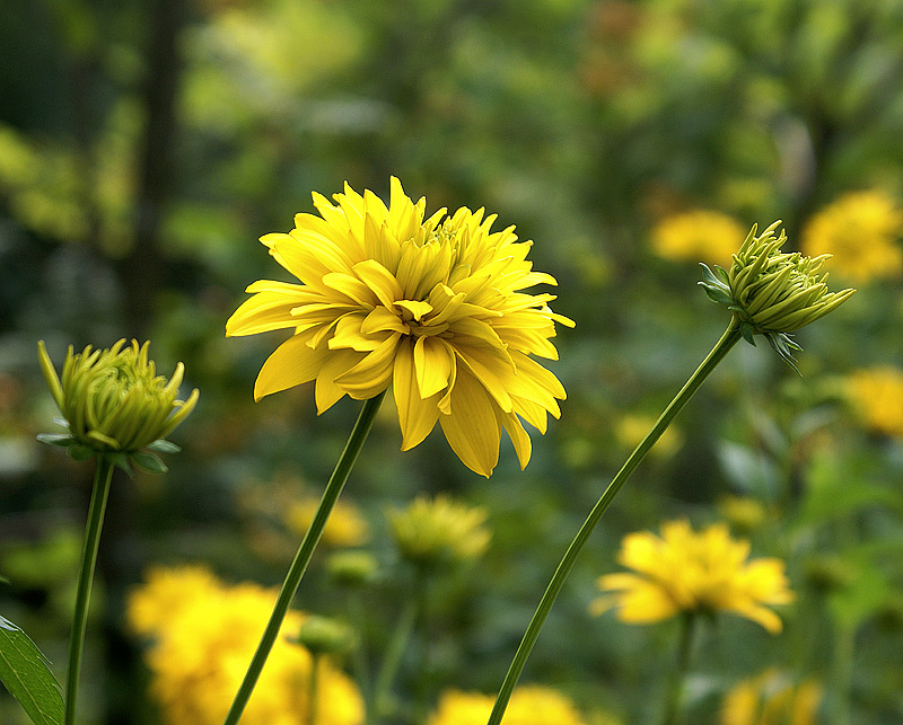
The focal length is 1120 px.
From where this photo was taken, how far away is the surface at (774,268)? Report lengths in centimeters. Looks like 24.4 centimeters.
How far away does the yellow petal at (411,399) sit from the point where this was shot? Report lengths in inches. Estimated at 9.4 inches.
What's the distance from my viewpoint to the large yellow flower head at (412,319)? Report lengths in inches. I'd say 10.1 inches.
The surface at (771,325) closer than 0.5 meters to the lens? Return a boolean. True
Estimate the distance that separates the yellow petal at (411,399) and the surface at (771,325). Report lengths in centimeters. My estimate is 7.8 centimeters.
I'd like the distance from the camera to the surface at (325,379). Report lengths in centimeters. Maybe 24.2 centimeters.
